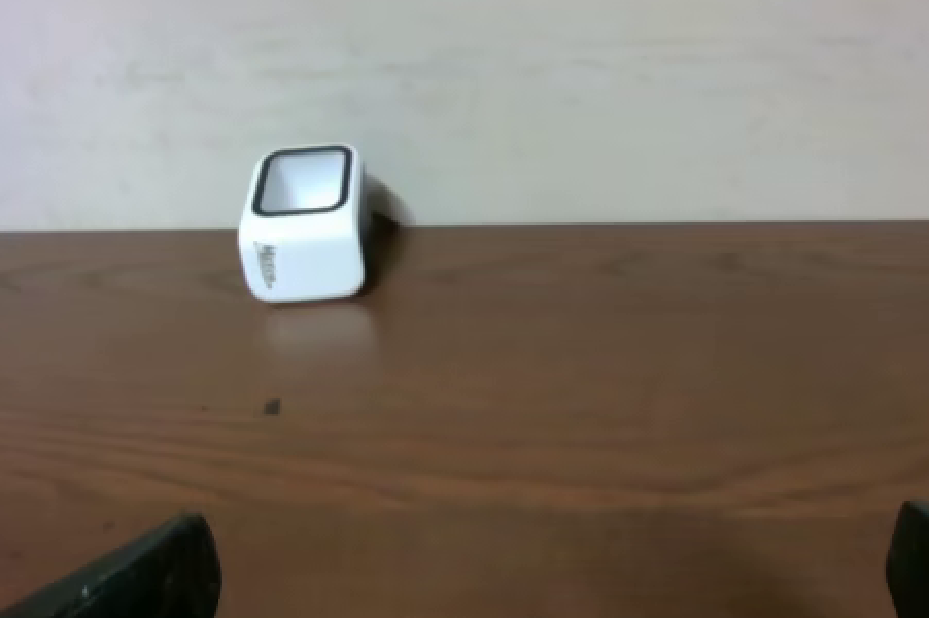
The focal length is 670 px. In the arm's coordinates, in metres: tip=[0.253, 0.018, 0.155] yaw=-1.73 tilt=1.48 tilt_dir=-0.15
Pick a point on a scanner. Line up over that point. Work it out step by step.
Scanner: at (305, 221)
Spot straight below the gripper: below the picture
Gap right in the picture ≈ -0.180 m
Gap up in the picture ≈ 0.386 m
Picture right, in the arm's axes = (cos(yaw), sin(yaw)) = (cos(-1.73), sin(-1.73)) = (-0.159, -0.987)
Picture up, in the arm's axes = (-sin(yaw), cos(yaw)) = (0.987, -0.159)
Move = gap right × picture right + gap up × picture up = -0.180 × (-0.159, -0.987) + 0.386 × (0.987, -0.159) = (0.410, 0.116) m
New position = tip + move = (0.253, 0.018) + (0.410, 0.116) = (0.663, 0.134) m
Distance to move = √(0.410² + 0.116²) = 0.426 m
Lined up before the move (within 0.02 m)? 0.426 ≥ 0.02, so no
